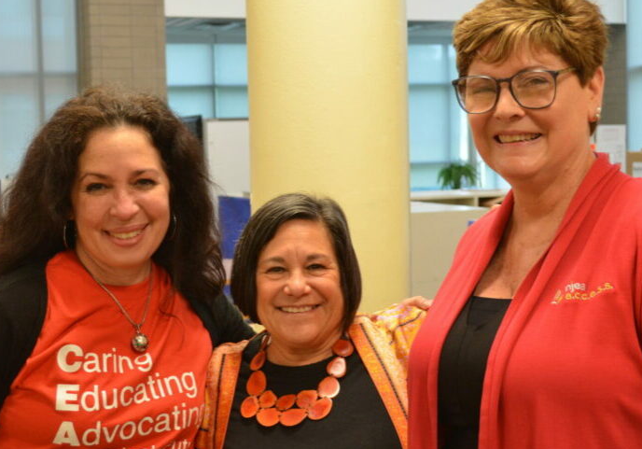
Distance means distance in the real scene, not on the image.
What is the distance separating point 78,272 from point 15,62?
9260 mm

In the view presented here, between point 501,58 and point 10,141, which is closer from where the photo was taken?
point 501,58

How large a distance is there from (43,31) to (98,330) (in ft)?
30.7

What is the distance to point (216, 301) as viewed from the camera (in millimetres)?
2031

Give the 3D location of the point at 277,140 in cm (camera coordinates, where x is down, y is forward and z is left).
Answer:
(-23, 261, 12)

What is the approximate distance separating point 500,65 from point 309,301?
59 cm

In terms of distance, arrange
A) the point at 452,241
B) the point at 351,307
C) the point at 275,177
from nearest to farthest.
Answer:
the point at 351,307 < the point at 275,177 < the point at 452,241

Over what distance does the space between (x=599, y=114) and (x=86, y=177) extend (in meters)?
0.92

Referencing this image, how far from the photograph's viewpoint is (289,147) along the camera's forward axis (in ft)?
8.50

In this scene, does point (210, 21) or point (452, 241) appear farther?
point (210, 21)

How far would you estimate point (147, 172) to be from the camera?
1777 millimetres

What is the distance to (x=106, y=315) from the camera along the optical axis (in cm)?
177

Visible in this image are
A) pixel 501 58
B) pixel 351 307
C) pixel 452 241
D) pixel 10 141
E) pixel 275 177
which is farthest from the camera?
pixel 10 141

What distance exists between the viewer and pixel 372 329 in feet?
6.24

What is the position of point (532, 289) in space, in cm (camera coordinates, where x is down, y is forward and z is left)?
(10, 150, -33)

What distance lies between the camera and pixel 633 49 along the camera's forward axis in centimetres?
1393

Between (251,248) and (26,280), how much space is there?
429mm

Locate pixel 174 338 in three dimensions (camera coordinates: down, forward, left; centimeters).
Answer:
(22, 184, 29)

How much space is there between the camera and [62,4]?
410 inches

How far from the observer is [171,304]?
6.19 feet

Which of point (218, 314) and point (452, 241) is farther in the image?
point (452, 241)

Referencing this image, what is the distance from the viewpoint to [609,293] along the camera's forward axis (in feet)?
4.54

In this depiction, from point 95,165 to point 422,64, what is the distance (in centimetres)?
1310
